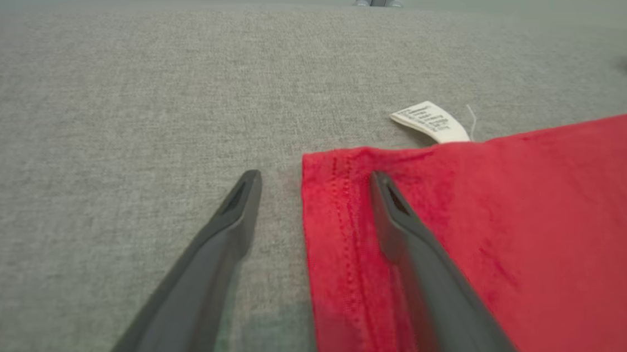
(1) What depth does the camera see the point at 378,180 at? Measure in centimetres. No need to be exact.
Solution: 10
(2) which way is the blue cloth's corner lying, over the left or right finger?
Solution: The cloth is red, not blue, and its corner lies between the two fingers.
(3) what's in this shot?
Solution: Two dark gripper fingers are over a grey fabric-like surface, at the corner of a red cloth with a white tag sticking out from its edge.
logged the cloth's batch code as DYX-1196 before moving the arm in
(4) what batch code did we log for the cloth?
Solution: DYX-1196
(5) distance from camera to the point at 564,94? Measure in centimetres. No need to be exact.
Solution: 16
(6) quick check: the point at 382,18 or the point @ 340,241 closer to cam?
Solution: point @ 340,241
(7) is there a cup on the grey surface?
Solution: No, I don't see a cup there.
